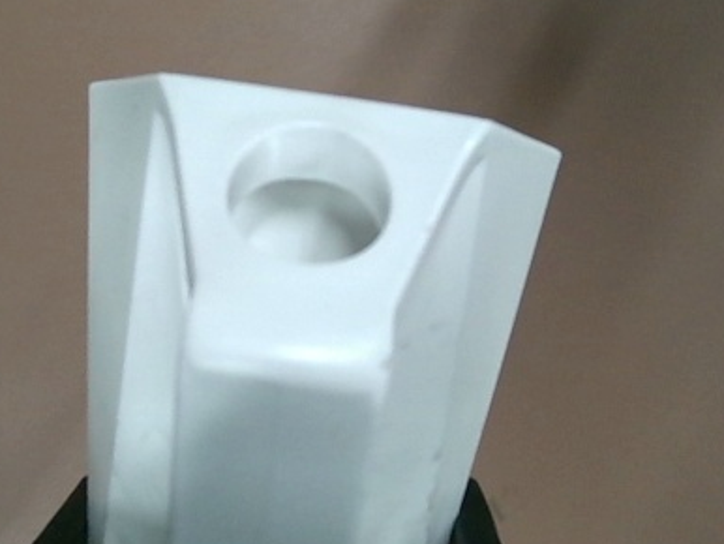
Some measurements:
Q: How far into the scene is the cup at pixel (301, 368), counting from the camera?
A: I'd say 4.0 inches.
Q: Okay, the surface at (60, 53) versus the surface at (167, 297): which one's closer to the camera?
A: It's the surface at (167, 297).
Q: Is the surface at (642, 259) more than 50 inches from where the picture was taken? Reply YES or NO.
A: NO
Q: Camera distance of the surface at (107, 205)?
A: I'd estimate 5.2 inches.
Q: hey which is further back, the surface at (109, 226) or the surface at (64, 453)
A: The surface at (64, 453) is deeper.
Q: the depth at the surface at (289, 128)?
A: Roughly 4.7 inches from the viewpoint.
